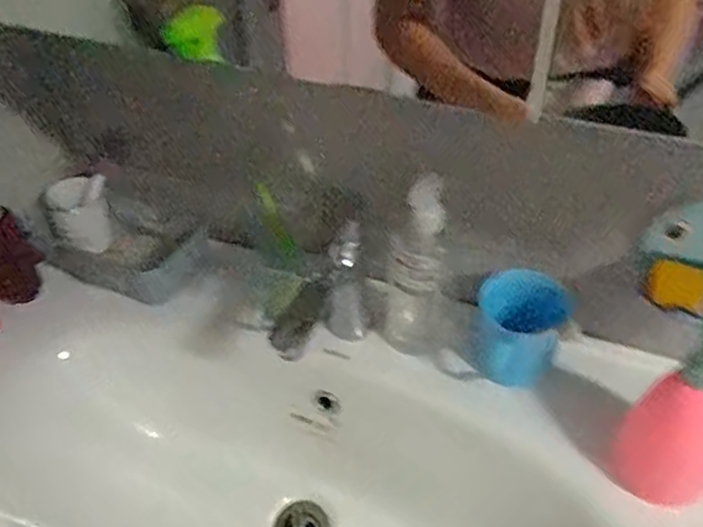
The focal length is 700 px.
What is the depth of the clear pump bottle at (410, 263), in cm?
68.9
